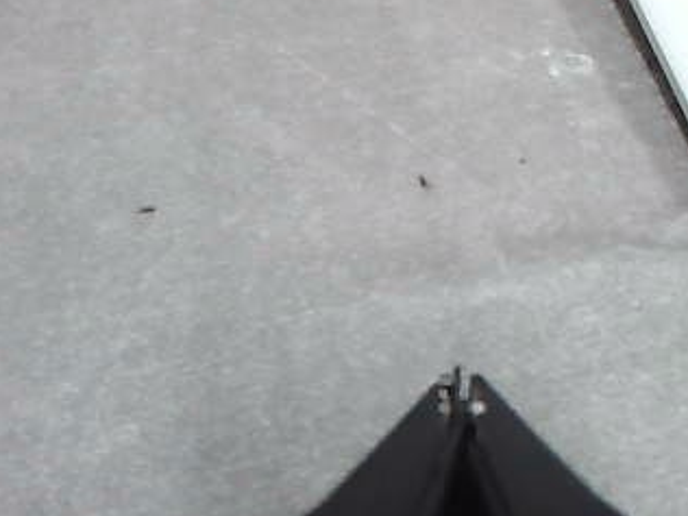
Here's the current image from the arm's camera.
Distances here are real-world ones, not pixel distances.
* **the point at [96, 497] ↔ the point at [321, 388] distance:** 5 cm.
* **distance the point at [188, 170] to the point at [170, 379]:** 7 cm.
* **camera depth of the point at [170, 379]:** 23 cm.
* **closer: the point at [667, 345] or the point at [188, 170]:** The point at [667, 345].
